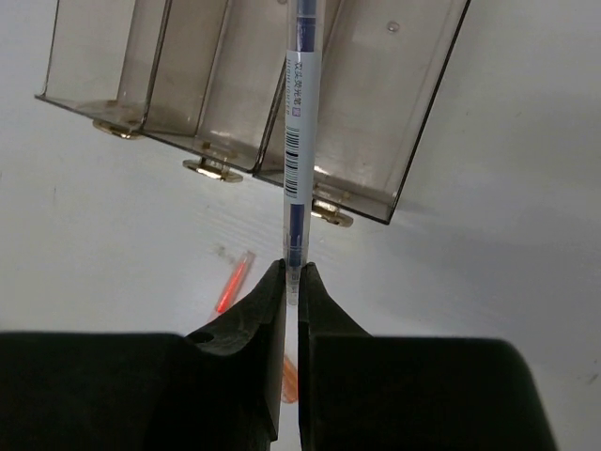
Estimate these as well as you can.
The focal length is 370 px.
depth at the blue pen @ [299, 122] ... 0.113 metres.
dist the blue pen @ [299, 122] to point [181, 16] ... 0.159 metres.
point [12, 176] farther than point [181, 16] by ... 0.117 metres.
